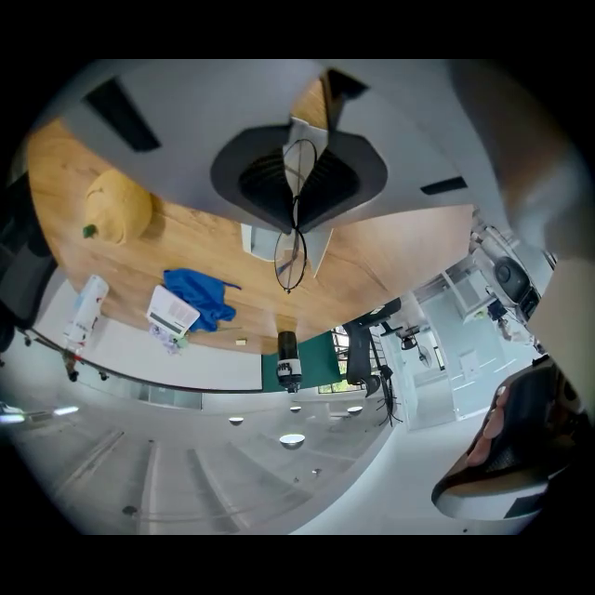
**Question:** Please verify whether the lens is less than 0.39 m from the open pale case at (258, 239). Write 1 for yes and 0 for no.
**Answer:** 1

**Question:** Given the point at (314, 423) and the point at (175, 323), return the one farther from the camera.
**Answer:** point at (314, 423)

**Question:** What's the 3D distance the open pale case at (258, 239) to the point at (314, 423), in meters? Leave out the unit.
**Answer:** 6.15

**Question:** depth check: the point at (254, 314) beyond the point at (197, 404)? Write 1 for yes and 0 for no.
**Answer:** 0

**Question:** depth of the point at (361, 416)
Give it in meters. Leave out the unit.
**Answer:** 3.62

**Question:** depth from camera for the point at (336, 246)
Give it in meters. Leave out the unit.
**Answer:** 0.22

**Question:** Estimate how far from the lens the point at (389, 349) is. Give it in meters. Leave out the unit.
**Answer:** 2.52

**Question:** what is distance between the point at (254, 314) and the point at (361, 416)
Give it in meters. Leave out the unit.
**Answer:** 5.54

